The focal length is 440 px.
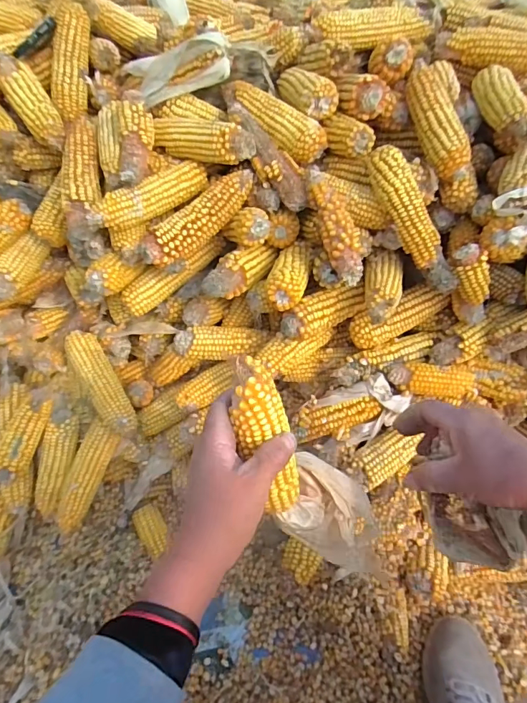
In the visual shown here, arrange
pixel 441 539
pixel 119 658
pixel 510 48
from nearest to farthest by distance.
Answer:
pixel 119 658
pixel 441 539
pixel 510 48

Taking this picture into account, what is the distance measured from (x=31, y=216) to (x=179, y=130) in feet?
0.819

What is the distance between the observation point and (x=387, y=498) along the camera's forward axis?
634 millimetres

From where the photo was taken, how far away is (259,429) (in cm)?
33.5

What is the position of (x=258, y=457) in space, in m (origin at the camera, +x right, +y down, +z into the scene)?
(-0.004, 0.077, 0.322)

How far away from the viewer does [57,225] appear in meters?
0.633

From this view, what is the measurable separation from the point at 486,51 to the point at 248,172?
362 mm

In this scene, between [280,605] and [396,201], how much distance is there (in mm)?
599

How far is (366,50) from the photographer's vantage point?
0.651 m

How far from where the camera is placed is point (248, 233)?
55.8 cm

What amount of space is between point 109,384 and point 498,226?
1.852 feet

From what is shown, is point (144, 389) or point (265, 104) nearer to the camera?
point (265, 104)

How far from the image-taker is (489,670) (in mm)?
588

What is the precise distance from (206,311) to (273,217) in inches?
6.61

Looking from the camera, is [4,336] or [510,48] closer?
[510,48]

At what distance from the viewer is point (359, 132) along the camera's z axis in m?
0.560

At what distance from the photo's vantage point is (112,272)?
571 mm

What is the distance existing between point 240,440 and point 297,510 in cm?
10.2

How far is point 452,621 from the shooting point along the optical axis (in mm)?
608

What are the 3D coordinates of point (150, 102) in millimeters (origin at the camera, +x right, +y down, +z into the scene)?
(-158, -346, 619)

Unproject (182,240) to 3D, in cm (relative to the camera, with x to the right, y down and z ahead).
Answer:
(-10.0, -13.7, 55.0)

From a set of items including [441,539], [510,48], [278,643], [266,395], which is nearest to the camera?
[266,395]

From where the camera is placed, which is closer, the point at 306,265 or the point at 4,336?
the point at 306,265
